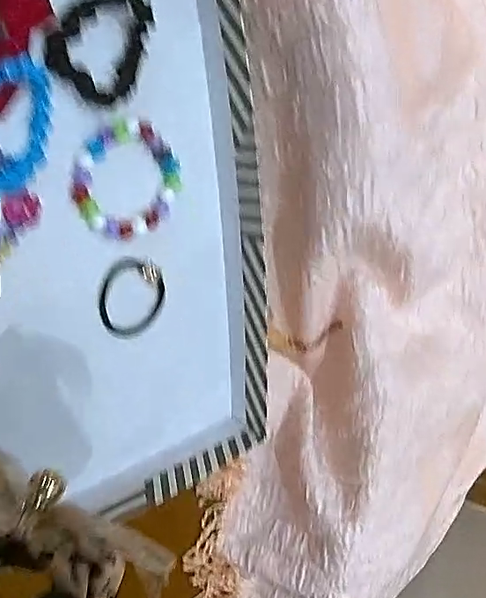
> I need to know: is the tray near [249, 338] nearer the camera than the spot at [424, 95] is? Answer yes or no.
No.
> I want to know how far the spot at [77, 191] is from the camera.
0.273 m.
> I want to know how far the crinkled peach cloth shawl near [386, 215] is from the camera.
0.323 m.
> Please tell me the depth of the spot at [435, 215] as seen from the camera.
0.366 m.
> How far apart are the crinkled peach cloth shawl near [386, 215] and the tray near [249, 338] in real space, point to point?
0.121 m.
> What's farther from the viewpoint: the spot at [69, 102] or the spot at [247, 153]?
The spot at [247, 153].
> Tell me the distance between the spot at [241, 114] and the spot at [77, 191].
0.110 m.
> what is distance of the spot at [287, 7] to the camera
0.282 m.
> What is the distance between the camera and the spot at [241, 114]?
0.310 m.
